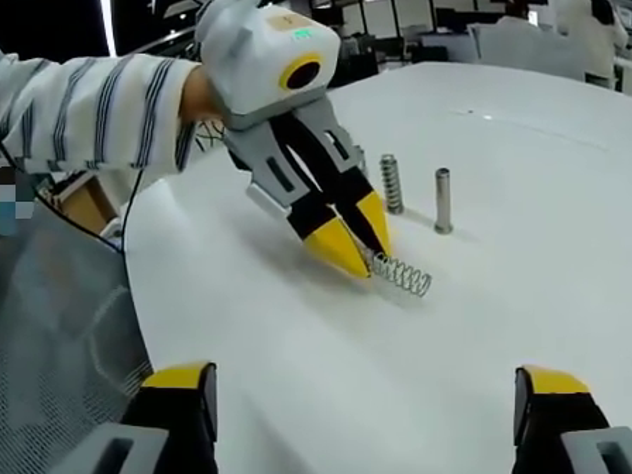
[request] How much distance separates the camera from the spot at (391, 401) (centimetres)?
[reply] It's about 15.0 cm away.
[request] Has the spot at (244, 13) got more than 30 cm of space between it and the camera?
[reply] no
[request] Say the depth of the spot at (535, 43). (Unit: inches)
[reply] 30.2 in.
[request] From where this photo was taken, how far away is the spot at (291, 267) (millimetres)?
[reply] I'd say 265 mm.
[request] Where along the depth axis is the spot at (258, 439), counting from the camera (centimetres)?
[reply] It's about 15.1 cm away.
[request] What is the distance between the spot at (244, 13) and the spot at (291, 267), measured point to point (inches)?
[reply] approx 8.0 in
